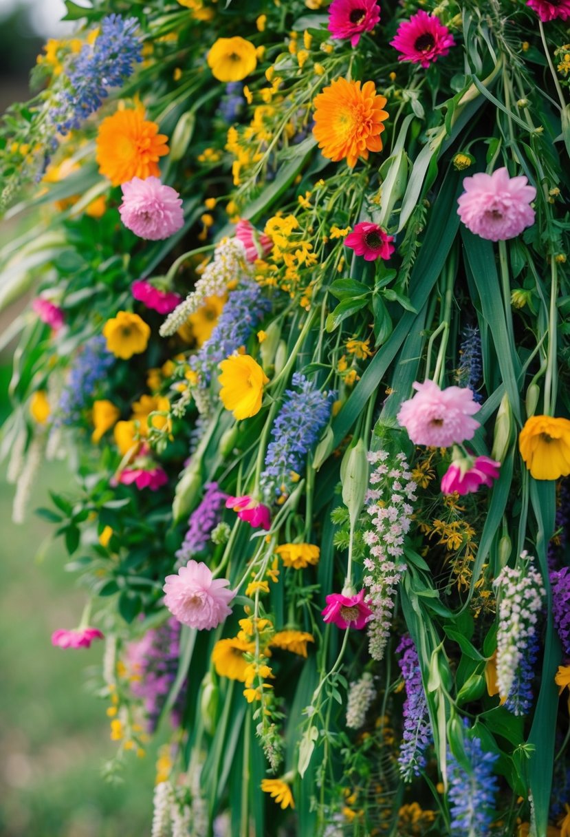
Would you say the point at x=89, y=90 or the unopened bud pod seen at x=502, y=430 is farther from the camera? The point at x=89, y=90, by depth.
How far apart are the orange marigold flower seen at x=348, y=120 and the small white flower cluster seen at x=385, y=541 in real space, point to point? approx 291 millimetres
How far does the camera sit from the small white flower cluster seen at x=385, y=541? I'd say 735 millimetres.
the depth at the purple flower cluster seen at x=413, y=713? Its depth is about 759 millimetres.
What's the range from the camera to the orange marigold flower seen at x=348, y=120? Approximately 785 millimetres.
Does the point at x=414, y=75 appear deeper in the image than the pale pink carnation seen at x=439, y=415? True or false? true
From this vantage point, how far off is the point at x=292, y=9? Estimated at 887 millimetres.
